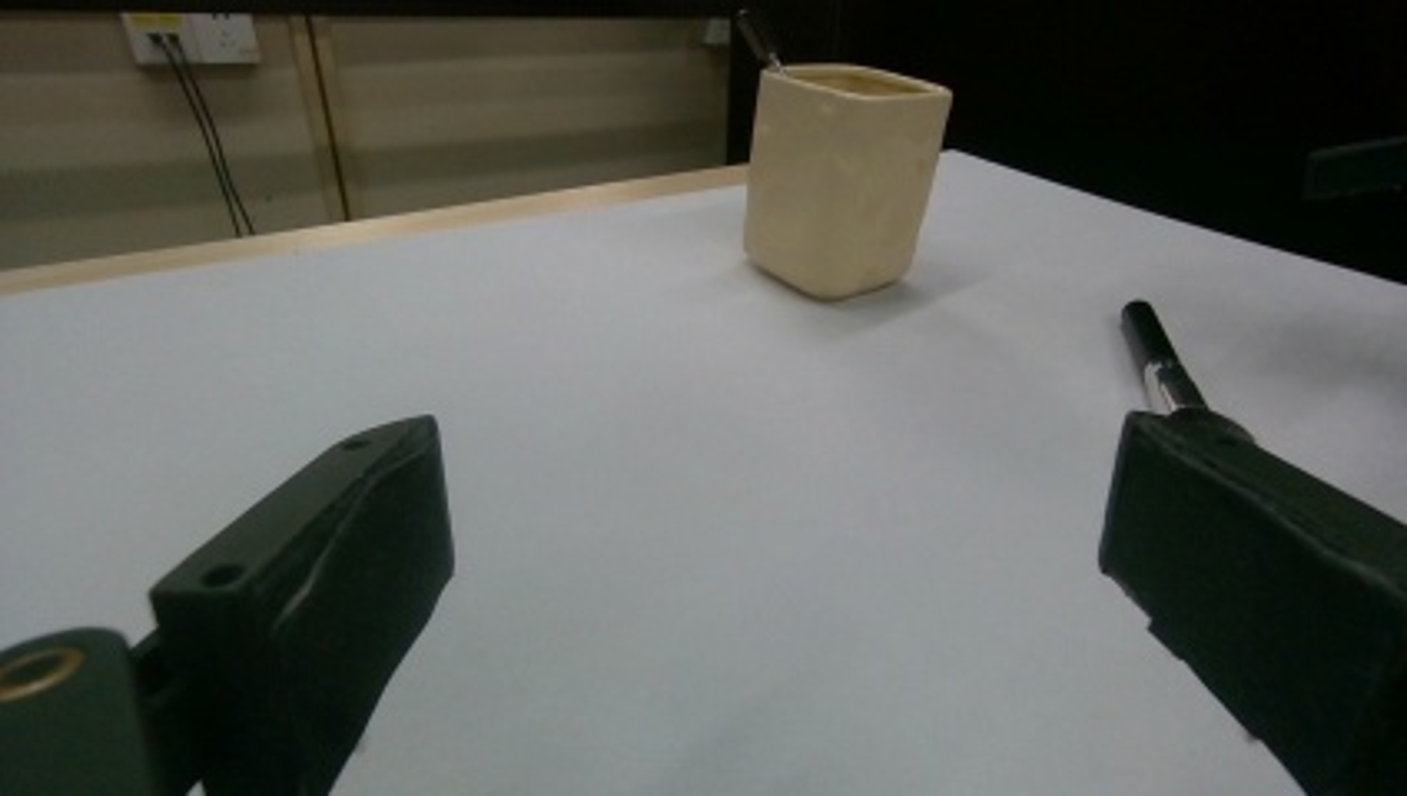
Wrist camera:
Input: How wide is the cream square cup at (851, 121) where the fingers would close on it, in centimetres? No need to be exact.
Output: ~10cm
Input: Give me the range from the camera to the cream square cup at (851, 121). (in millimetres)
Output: ~342mm
